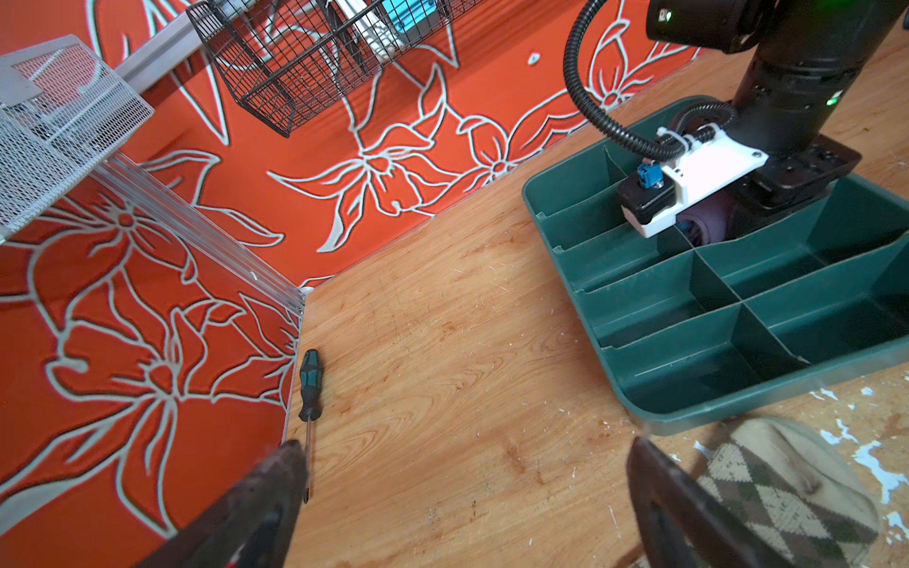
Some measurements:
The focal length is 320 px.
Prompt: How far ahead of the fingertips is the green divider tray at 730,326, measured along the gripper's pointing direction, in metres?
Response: 0.163 m from the fingertips.

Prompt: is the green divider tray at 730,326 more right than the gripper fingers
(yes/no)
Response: Yes

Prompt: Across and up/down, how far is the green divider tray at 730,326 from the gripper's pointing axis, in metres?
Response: It's 0.235 m right and 0.074 m down in the gripper's frame.

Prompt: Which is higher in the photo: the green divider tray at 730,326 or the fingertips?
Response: The green divider tray at 730,326 is higher in the photo.

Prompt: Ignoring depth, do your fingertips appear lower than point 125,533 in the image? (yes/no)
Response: No.

